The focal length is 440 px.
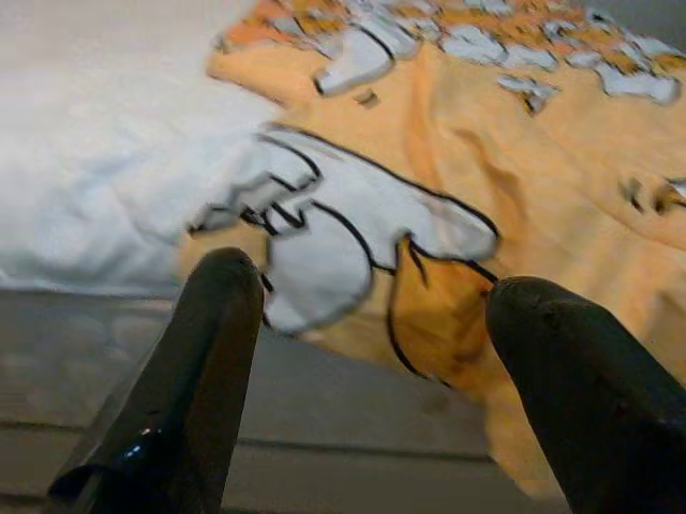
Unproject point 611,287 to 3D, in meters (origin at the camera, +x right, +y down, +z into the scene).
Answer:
(0.204, 0.025, 0.331)

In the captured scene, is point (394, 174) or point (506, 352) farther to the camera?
point (394, 174)

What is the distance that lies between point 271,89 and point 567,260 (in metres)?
0.362

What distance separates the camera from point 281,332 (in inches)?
14.19

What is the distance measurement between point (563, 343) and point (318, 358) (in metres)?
0.359

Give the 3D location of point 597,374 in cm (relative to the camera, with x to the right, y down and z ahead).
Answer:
(3.8, 1.8, 6.6)

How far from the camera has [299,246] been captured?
1.164ft

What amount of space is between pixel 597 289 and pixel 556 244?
45 millimetres

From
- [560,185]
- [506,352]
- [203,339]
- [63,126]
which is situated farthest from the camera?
[63,126]

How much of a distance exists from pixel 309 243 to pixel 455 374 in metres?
0.172

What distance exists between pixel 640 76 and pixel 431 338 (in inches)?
20.18

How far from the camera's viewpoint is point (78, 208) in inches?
15.00

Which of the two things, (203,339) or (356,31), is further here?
(356,31)

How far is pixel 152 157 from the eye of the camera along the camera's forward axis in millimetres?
408

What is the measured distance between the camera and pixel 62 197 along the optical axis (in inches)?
15.12

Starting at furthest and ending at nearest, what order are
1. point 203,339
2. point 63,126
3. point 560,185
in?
point 63,126 → point 560,185 → point 203,339

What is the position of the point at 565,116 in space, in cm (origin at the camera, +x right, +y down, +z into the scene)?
(24.8, -15.5, 48.7)

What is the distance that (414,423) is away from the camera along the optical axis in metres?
0.477

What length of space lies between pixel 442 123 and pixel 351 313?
0.194m

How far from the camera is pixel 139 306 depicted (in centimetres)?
39.1

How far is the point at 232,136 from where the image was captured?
1.413 feet

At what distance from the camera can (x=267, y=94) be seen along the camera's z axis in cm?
50.2
